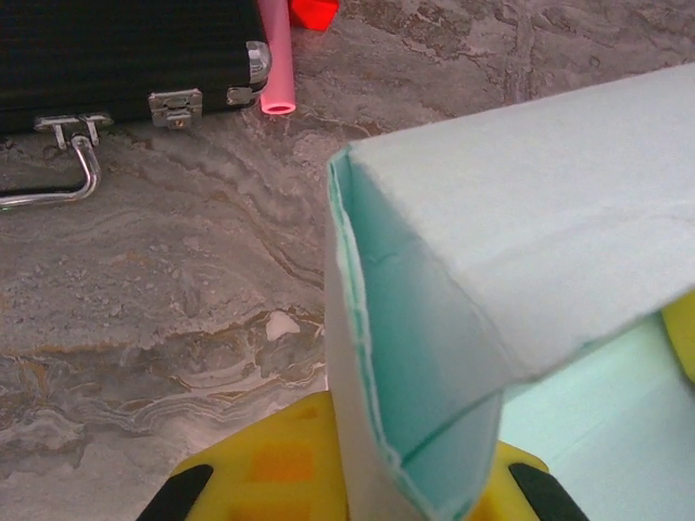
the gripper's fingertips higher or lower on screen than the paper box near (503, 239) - lower
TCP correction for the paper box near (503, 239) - 25 mm to the right, 42 mm up
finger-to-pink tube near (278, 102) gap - 225 mm
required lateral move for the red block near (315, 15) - left
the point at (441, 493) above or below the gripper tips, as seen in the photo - below
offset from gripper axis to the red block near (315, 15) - 29 mm to the left, 98 mm up
